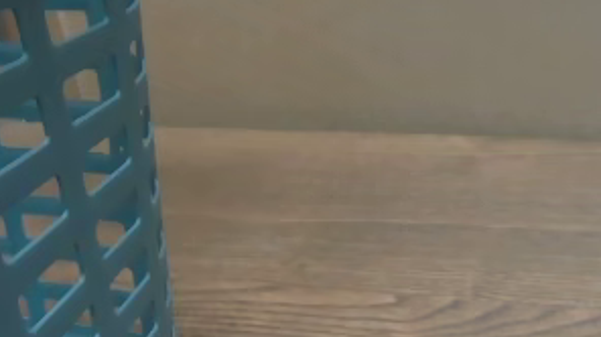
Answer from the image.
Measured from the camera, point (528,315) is 36.9 cm away.
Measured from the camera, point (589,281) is 39.1 cm away.
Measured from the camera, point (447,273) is 41.8 cm away.
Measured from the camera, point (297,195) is 54.2 cm away.
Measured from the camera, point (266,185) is 56.4 cm away.
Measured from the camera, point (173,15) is 66.8 cm away.
